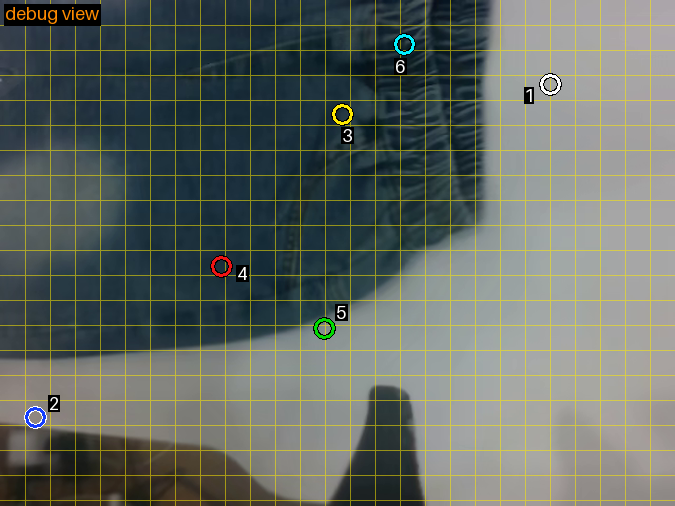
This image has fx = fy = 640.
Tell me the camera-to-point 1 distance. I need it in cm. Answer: 38.0 cm
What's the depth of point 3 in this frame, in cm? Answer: 41.0 cm
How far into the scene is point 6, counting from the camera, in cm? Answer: 40.3 cm
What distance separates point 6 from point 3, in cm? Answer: 5.7 cm
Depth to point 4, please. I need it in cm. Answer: 43.0 cm
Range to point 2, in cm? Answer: 46.7 cm
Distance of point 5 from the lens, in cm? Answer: 40.4 cm
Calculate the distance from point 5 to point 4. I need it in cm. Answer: 8.4 cm
